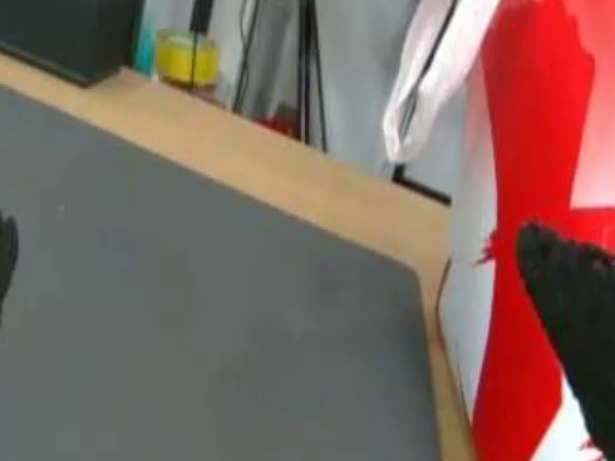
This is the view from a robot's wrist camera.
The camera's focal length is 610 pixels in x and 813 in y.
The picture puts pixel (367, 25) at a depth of 301.0 centimeters.
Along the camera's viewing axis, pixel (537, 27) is 32.2 centimeters out.
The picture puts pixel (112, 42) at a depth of 78.7 centimeters.
